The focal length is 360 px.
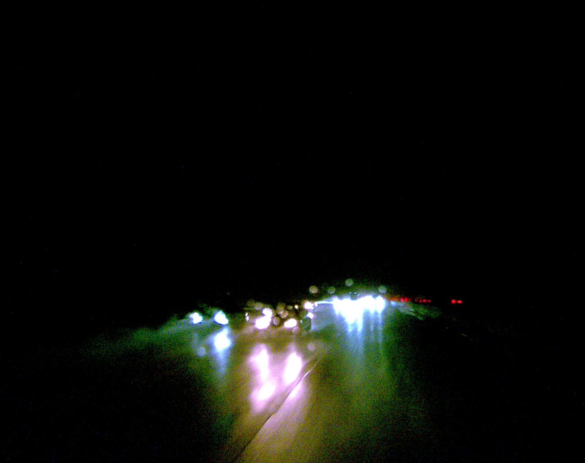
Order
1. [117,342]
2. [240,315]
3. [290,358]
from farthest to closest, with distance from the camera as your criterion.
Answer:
[240,315] → [117,342] → [290,358]

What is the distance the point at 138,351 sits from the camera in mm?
13457

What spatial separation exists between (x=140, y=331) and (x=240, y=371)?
56.4 ft

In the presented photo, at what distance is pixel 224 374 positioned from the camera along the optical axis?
8435 mm

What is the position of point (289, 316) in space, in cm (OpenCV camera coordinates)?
(-15, 335, 1446)

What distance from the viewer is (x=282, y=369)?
8488 millimetres

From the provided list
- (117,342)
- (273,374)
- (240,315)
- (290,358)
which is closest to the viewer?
(273,374)

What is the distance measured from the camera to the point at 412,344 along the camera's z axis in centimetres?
1109

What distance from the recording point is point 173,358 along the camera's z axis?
450 inches

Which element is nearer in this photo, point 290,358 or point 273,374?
point 273,374

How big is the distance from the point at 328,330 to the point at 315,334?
1.88 m

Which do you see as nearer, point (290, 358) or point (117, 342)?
point (290, 358)

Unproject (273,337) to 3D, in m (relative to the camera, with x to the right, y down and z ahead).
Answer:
(-0.79, 4.13, 14.24)

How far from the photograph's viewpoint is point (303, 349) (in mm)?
11664

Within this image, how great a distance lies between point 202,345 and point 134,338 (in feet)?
21.3

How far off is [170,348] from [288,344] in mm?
4349

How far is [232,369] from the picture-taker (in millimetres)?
8985

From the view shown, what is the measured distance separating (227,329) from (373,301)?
53118 millimetres

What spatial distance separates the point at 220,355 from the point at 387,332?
755cm

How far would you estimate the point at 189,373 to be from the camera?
8.83m

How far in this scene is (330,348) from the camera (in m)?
11.8

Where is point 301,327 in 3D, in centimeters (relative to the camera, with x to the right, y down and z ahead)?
(33, 392, 1477)
